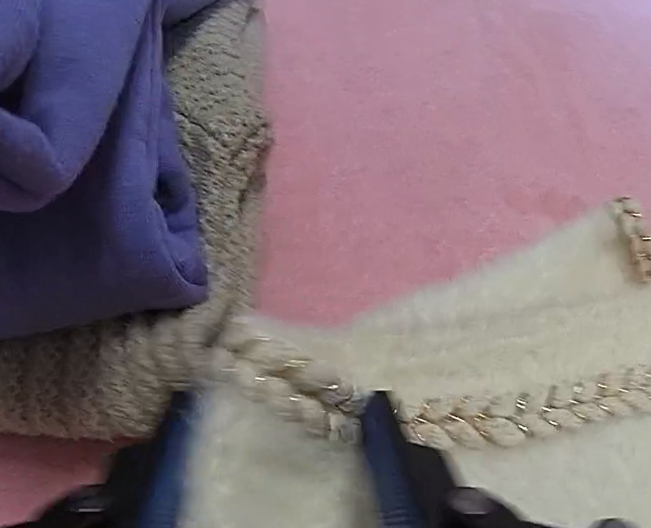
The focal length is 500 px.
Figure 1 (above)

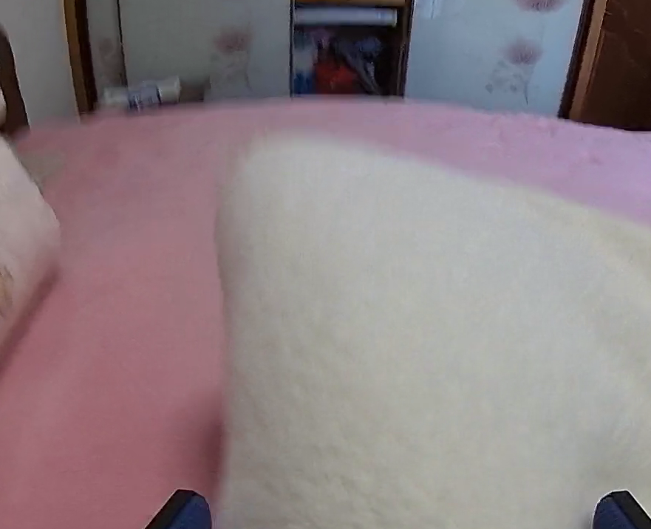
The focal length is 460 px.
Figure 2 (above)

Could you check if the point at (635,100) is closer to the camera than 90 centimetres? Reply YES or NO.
NO
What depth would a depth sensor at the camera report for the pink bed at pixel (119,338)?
49.5 centimetres
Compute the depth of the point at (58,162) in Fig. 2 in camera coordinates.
98.3 centimetres
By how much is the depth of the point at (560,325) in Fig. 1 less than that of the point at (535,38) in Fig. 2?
141.9 centimetres
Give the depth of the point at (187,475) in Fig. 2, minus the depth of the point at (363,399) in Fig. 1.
23.5 centimetres
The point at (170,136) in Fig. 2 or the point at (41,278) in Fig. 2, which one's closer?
the point at (41,278) in Fig. 2
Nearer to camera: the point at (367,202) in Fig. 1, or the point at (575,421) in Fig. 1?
the point at (575,421) in Fig. 1
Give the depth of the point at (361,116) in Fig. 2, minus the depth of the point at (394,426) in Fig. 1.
101.3 centimetres
